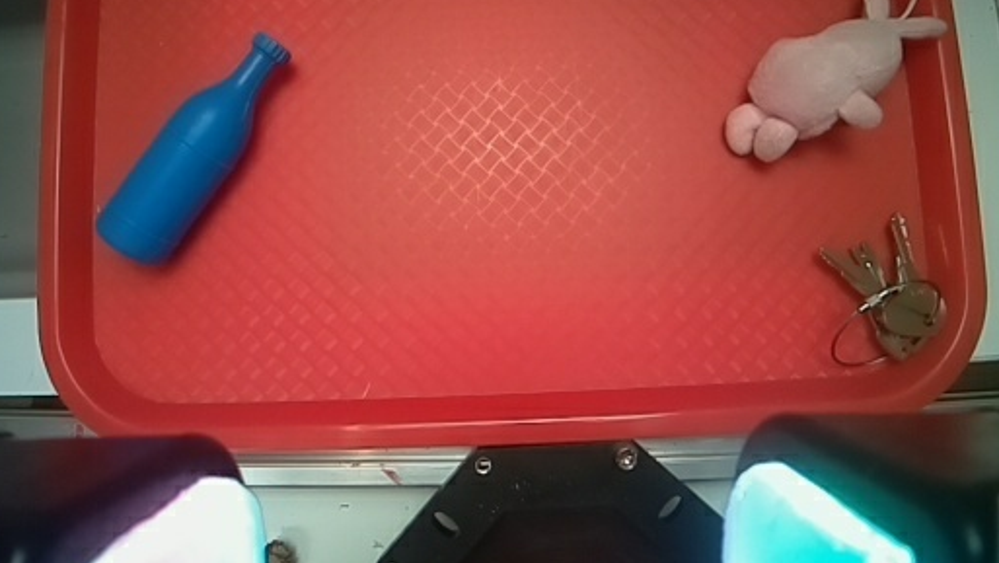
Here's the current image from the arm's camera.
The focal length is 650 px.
Query: What's your best estimate of how long the blue plastic bottle near <184, 156> is?
Result: 11.4 cm.
Query: open gripper how much for the blue plastic bottle near <184, 156>?
Result: 3.3 cm.
Query: How far does the pink plush toy near <824, 76> lie from the point of view of this shot?
Result: 25.6 cm.
Query: Determine the distance from the pink plush toy near <824, 76> to the red tray near <505, 189>.
Result: 14.0 cm.
